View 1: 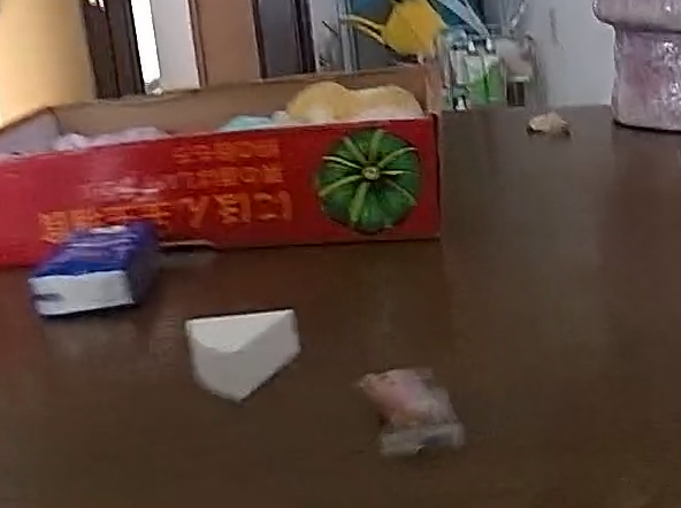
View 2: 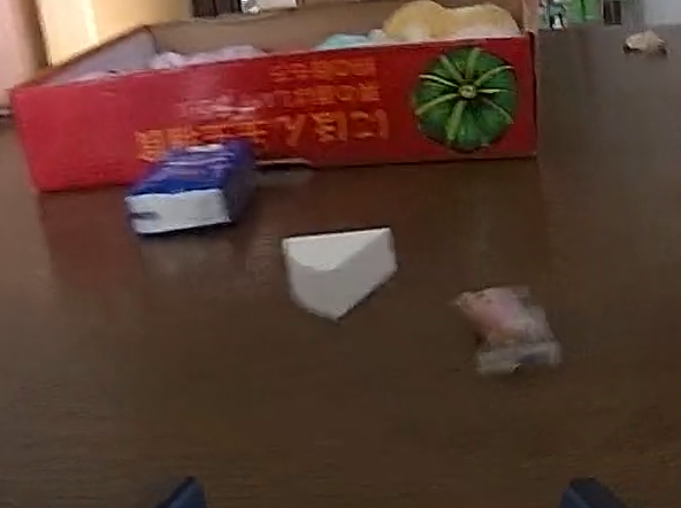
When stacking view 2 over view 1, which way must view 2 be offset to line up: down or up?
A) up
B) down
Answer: B) down
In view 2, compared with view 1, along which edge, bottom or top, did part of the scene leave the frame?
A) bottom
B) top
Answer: B) top
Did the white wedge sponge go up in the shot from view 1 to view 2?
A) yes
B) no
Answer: A) yes
